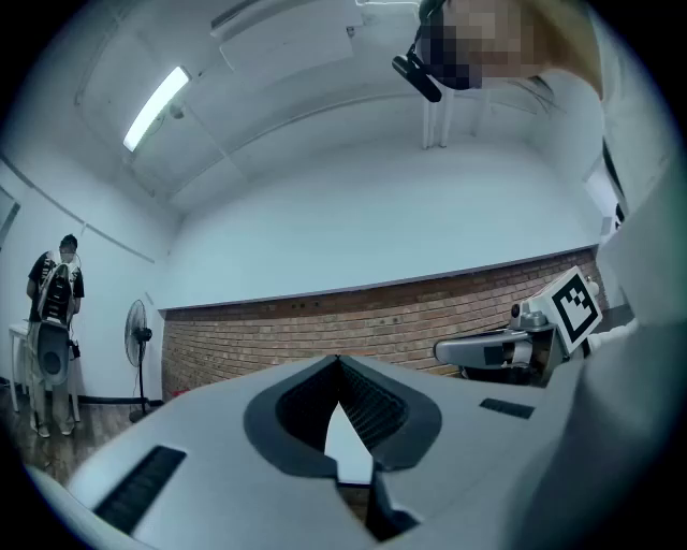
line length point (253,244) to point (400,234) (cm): 130
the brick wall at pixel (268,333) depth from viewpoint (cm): 122
